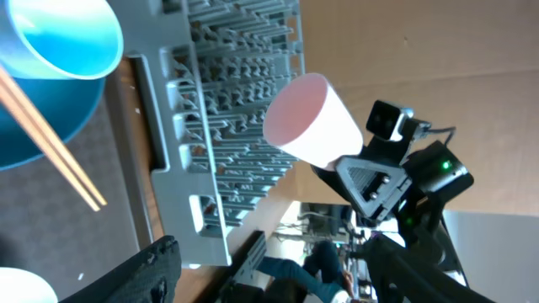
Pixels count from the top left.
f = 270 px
Question: The blue plate at (66, 99) is the destination. Which way should the pink cup be pushed: left or right?
[A] right [B] left
Answer: [B]

Question: Is the pink cup narrow enough for a 2 inches grip?
[A] Yes [B] No
Answer: [B]

